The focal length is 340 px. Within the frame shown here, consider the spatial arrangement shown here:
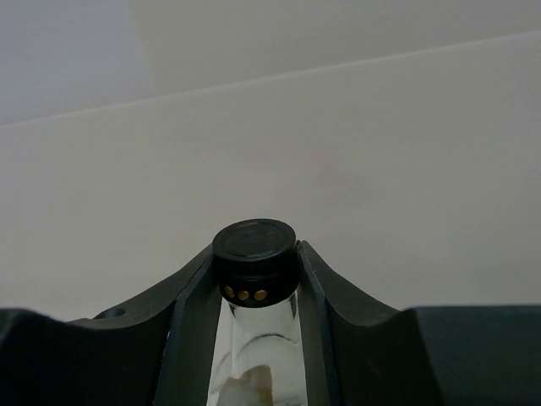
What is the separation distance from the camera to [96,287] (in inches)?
22.61

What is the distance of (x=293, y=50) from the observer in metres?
0.350

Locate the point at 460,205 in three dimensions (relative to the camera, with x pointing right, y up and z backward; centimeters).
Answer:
(21.4, 0.0, -37.7)

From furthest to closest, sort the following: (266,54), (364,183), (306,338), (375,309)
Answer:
(364,183) → (266,54) → (306,338) → (375,309)

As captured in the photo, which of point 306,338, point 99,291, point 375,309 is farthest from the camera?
point 99,291

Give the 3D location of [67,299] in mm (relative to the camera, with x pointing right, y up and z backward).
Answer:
(-375, -173, -605)

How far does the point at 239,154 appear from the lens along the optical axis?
15.46 inches

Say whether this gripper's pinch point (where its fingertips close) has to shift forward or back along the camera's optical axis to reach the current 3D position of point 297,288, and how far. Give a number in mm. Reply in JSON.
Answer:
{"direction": "back", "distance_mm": 21}

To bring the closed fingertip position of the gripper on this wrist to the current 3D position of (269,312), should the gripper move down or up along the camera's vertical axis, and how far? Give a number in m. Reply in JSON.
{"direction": "down", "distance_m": 0.026}

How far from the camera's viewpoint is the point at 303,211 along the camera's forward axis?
1.378 feet

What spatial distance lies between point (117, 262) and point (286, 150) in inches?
13.45

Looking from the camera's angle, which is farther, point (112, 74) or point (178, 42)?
point (112, 74)

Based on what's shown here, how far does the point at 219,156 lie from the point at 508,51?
30.7 cm

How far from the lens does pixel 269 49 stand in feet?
1.159

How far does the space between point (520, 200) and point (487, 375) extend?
1.368 ft

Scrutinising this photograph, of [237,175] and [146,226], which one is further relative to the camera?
[146,226]

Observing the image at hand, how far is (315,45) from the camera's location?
1.131 feet

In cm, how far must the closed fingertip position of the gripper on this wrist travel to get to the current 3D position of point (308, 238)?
29.7

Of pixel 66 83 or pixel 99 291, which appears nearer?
pixel 66 83

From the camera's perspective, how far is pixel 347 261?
17.72 inches

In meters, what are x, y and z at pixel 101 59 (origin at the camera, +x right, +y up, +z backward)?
(-0.198, 0.169, -0.384)

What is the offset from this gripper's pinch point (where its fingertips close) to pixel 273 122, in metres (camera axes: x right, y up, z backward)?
(0.007, 0.110, -0.215)

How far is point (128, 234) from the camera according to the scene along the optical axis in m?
0.497

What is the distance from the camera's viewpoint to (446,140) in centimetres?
34.2

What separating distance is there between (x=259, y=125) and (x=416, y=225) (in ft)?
0.727

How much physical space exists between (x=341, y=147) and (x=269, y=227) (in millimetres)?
253

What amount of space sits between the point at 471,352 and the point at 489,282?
1.578 feet
